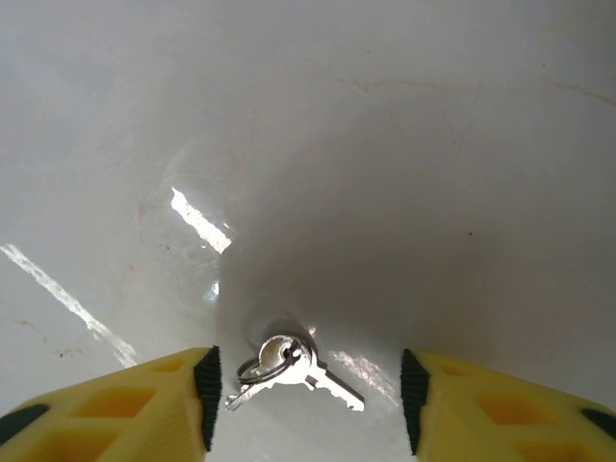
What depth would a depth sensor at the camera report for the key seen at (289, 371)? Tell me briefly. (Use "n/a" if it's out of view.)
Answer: Roughly 10.3 cm from the viewpoint.
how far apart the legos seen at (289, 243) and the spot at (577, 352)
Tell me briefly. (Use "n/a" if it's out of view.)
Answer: n/a
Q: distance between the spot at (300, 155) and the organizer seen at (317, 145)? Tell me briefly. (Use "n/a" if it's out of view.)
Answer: n/a
